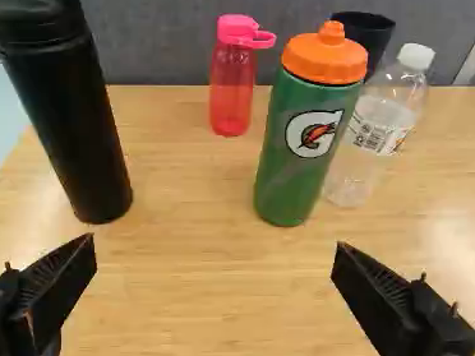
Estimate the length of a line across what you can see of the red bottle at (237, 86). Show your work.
Real size: about 17.0 cm
Edges: (230, 137), (248, 17)
Size in pixels = sqrt((248 - 230)^2 + (137 - 17)^2) = 121 px
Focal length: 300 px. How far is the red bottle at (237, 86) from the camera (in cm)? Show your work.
Depth = focal length * real size / size in pixels = 300 * 17.0 / 121 = 42.1 cm
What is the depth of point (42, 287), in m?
0.130
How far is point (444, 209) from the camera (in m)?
0.389
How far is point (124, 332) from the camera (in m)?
0.264
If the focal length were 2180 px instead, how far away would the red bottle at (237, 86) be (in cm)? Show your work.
Depth = focal length * real size / size in pixels = 2180 * 17.0 / 121 = 306.3 cm
